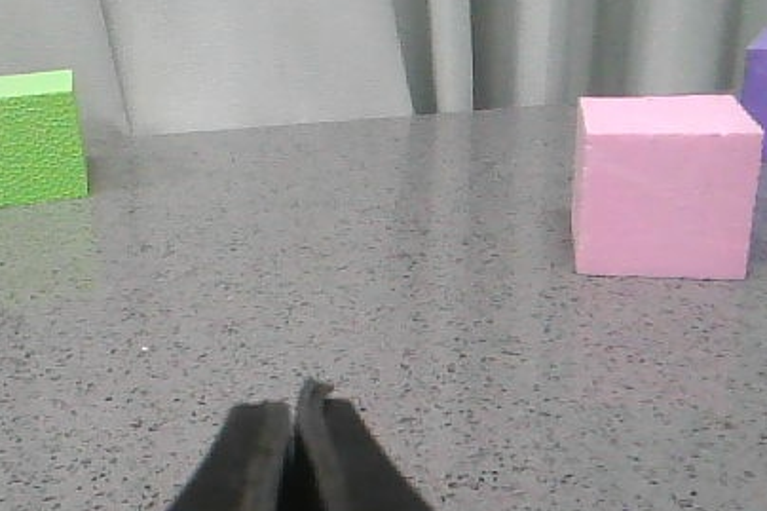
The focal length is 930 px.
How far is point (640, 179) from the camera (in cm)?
35.8
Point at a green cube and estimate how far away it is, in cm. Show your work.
Location: (25, 147)
Opposite edges: (13, 77), (30, 203)
Size in pixels = sqrt((30 - 13)^2 + (203 - 77)^2) = 127 px
Actual size: about 7.0 cm
Distance = focal length * actual size / size in pixels = 930 * 7.0 / 127 = 51.3 cm
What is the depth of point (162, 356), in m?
0.337
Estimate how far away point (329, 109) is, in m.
0.638
